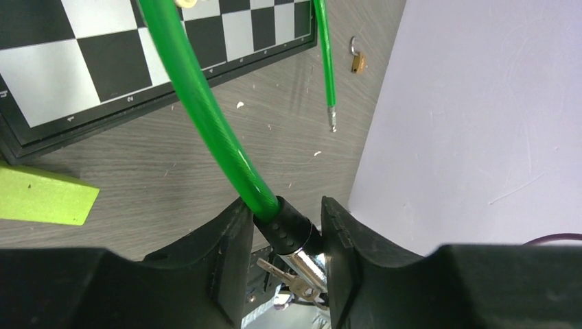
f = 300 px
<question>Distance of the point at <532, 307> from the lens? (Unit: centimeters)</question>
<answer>Approximately 3.0 centimeters.</answer>
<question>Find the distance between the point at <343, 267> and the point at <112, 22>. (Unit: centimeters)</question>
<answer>They're about 17.7 centimeters apart.</answer>
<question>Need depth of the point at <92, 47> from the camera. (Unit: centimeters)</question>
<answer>It's about 15.9 centimeters away.</answer>
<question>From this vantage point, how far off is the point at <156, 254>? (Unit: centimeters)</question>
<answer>About 7.4 centimeters from the camera.</answer>
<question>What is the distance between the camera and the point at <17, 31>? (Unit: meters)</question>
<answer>0.133 meters.</answer>
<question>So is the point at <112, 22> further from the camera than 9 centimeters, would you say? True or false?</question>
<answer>True.</answer>
